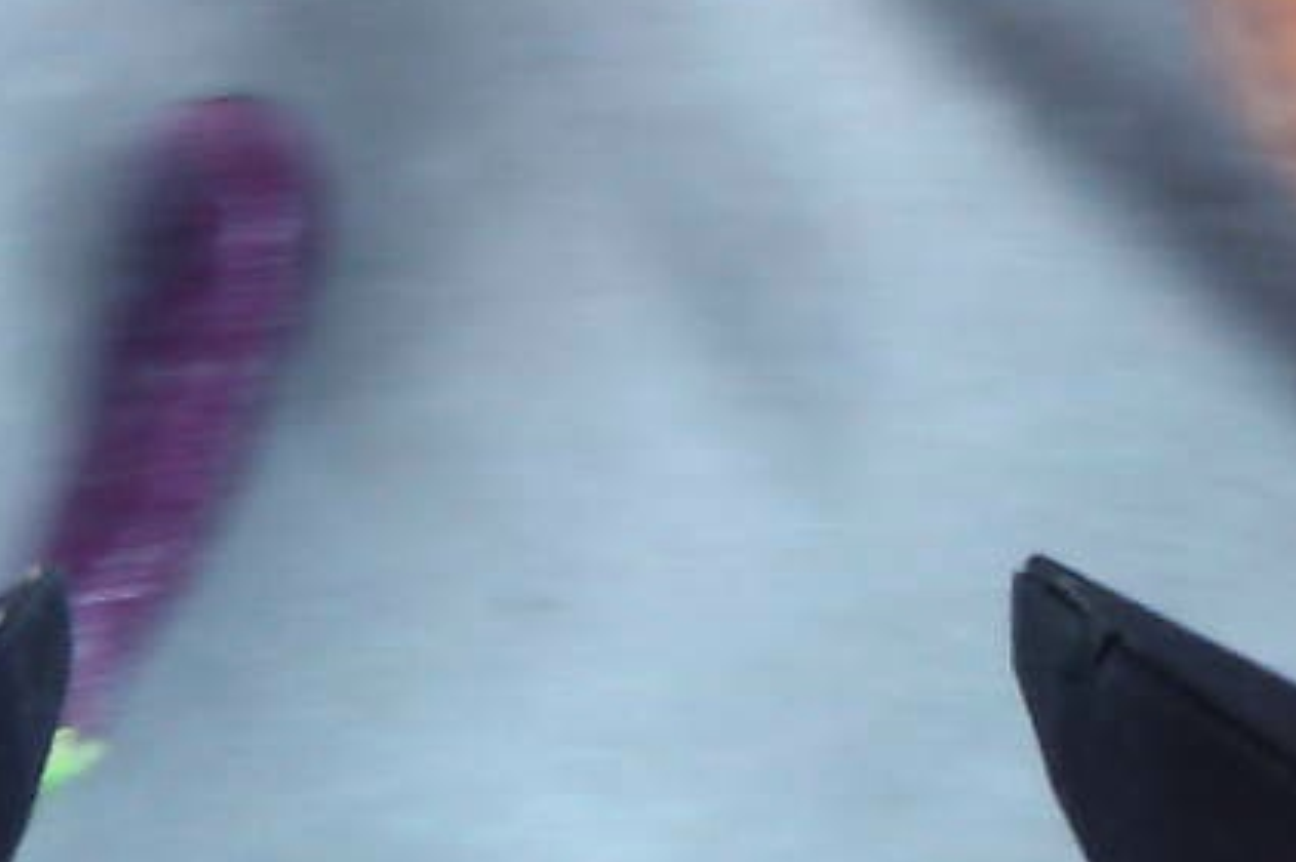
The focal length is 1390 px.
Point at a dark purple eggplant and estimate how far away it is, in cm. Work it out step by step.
Location: (177, 370)
Edges: (95, 396), (249, 437)
Apparent size = √((249 - 95)² + (437 - 396)²) = 159 px
Real size ≈ 3.7 cm
Distance = focal length · real size / apparent size = 1390 · 3.7 / 159 = 32.3 cm
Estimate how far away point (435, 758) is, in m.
0.311
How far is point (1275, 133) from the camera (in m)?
0.335
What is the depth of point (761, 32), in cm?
34.5
